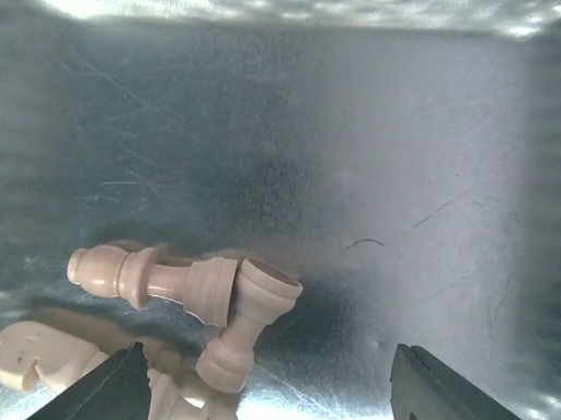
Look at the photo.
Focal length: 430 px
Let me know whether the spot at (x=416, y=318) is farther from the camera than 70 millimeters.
Yes

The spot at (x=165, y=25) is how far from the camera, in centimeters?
The camera is 11.3 centimeters from the spot at (x=165, y=25).

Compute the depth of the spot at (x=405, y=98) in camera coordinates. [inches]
About 4.5 inches from the camera.

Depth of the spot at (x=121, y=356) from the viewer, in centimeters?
It's 8.2 centimeters away.

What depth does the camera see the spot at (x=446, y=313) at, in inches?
Maybe 4.6 inches.

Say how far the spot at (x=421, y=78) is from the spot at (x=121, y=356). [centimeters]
Straight line: 9.8 centimeters.

